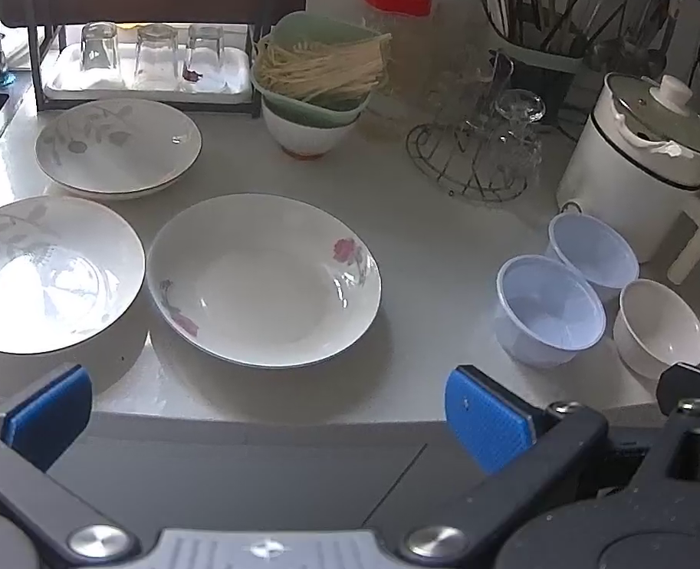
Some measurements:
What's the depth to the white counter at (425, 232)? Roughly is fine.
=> about 63 centimetres
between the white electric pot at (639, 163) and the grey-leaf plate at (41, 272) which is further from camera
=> the white electric pot
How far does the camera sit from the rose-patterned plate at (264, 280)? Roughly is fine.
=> about 52 centimetres
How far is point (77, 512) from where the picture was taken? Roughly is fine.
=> about 6 centimetres
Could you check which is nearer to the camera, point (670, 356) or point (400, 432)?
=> point (400, 432)
